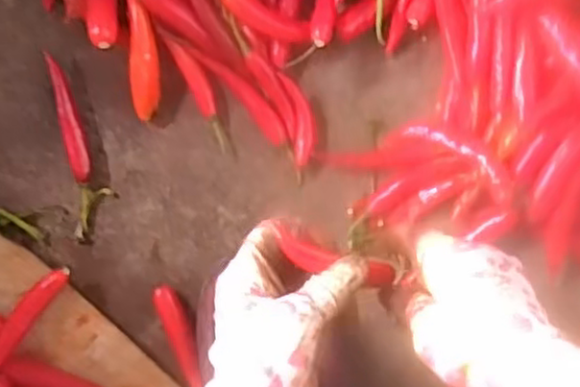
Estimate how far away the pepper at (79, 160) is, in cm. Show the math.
Edges: (56, 59), (87, 244)
Real size ≈ 13.4 cm
Size in pixels = sqrt((87 - 56)^2 + (244 - 59)^2) = 188 px
Focal length ≈ 730 px
Distance from the camera = focal length * real size / size in pixels = 730 * 13.4 / 188 = 52.0 cm
